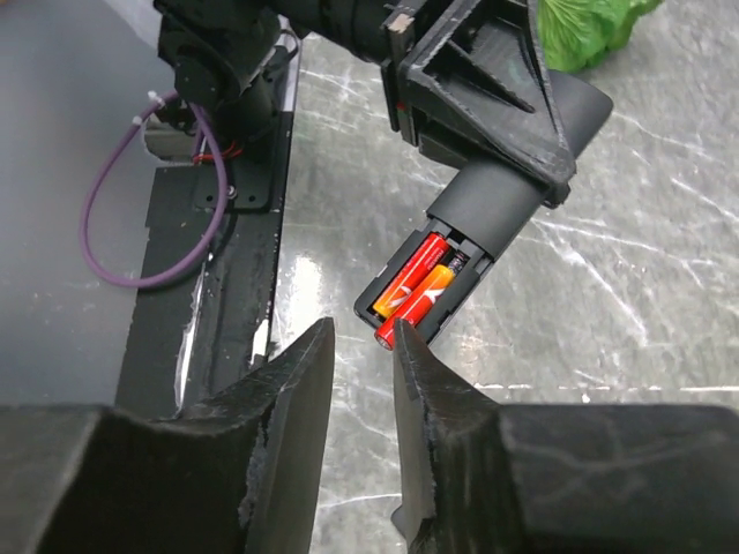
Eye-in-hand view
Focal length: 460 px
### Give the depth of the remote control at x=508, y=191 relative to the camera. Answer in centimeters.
19.8 cm

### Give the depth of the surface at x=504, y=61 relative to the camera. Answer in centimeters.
20.7 cm

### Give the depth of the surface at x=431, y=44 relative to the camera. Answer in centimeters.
19.7 cm

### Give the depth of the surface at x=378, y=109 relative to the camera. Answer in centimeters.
46.4 cm

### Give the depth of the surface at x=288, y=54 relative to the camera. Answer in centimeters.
48.3 cm

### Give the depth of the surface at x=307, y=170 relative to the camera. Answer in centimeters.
44.0 cm

